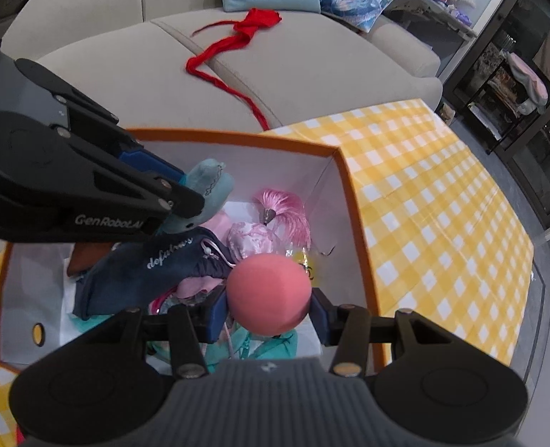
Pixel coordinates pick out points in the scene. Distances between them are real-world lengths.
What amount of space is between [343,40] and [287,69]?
385mm

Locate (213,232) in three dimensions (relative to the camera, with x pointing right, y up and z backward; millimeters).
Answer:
(-65, -10, -279)

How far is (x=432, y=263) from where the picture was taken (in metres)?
0.369

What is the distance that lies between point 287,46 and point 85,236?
26.31 inches

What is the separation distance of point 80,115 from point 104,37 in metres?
0.663

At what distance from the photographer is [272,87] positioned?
18.61 inches

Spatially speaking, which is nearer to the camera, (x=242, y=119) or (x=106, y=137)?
(x=106, y=137)

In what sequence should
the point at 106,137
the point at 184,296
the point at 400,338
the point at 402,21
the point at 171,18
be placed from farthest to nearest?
the point at 402,21
the point at 171,18
the point at 184,296
the point at 106,137
the point at 400,338

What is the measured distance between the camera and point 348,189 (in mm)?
241

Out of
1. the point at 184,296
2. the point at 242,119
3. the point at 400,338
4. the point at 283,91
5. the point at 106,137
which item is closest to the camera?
the point at 400,338

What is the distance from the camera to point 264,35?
55.1 cm

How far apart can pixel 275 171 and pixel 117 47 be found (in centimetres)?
54.7

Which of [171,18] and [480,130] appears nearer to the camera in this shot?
[171,18]

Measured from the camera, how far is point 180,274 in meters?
0.228

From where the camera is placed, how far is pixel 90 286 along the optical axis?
187mm

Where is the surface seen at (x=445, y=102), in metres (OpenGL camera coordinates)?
(1.500, 1.070, -1.805)

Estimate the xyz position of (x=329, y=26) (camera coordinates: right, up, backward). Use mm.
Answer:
(195, 699, -741)

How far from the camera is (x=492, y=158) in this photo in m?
1.622

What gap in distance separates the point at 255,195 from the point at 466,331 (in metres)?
0.397

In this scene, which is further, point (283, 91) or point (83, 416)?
point (283, 91)

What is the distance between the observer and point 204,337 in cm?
9.4

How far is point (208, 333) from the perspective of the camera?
9.4 cm
